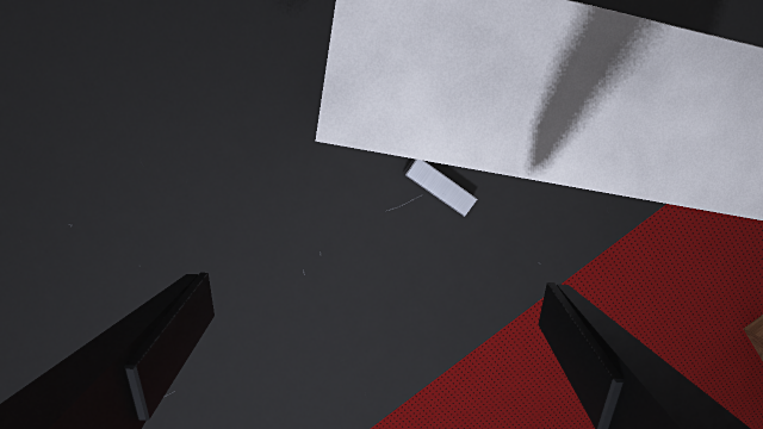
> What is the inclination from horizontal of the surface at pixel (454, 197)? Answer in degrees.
0
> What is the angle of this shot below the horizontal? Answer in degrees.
76
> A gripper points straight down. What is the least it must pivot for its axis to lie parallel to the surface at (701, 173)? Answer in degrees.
90
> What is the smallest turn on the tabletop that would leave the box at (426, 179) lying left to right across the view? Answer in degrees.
35
